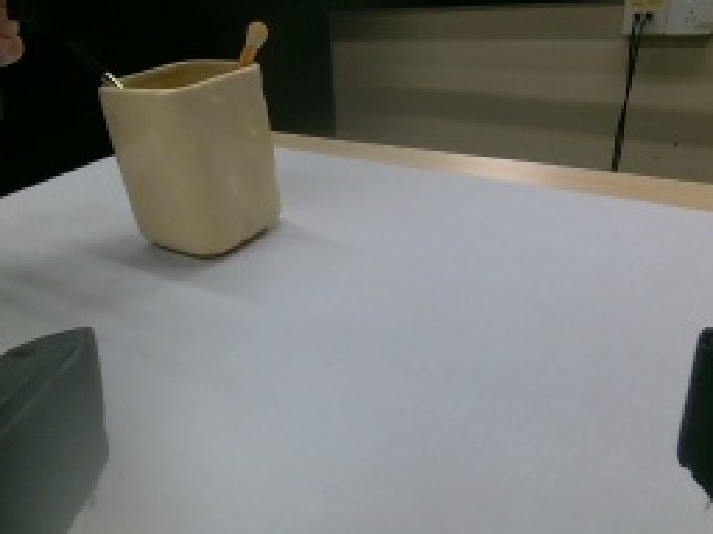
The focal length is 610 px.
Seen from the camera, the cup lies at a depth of 14.2 in.
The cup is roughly 3.7 in across.
